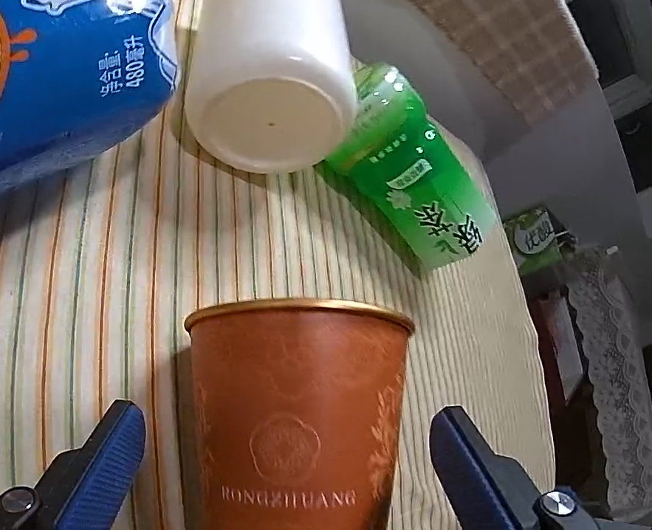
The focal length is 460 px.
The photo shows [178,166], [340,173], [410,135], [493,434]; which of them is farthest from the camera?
[493,434]

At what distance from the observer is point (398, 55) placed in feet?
1.380

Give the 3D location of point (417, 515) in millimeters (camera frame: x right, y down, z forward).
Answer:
(51, 130, 210)

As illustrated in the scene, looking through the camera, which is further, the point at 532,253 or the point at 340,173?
the point at 532,253

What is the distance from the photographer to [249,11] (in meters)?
0.160

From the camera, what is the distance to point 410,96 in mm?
226

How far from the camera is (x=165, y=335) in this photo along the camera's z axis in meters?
0.145

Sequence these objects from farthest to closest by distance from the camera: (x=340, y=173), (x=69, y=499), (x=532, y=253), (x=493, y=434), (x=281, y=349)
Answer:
(x=532, y=253), (x=493, y=434), (x=340, y=173), (x=281, y=349), (x=69, y=499)

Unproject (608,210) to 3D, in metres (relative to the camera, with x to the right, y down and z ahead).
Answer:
(0.624, -0.126, 0.858)

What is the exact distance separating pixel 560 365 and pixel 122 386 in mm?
945

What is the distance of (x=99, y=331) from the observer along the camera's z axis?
0.127m

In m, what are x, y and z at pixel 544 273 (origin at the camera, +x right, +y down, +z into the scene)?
(0.425, 0.011, 0.812)

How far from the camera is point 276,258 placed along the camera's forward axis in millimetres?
200

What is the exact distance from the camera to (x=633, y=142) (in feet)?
5.439

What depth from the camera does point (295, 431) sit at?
10.2cm

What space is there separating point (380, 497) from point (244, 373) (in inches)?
1.98

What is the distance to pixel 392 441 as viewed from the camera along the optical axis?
11.7 centimetres

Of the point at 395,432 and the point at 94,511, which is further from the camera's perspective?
the point at 395,432

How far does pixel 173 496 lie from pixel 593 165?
2.592ft

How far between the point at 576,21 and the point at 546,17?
1.238 meters

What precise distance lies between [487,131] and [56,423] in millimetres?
587

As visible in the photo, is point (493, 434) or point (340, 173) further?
point (493, 434)

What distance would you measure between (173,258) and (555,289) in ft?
3.189
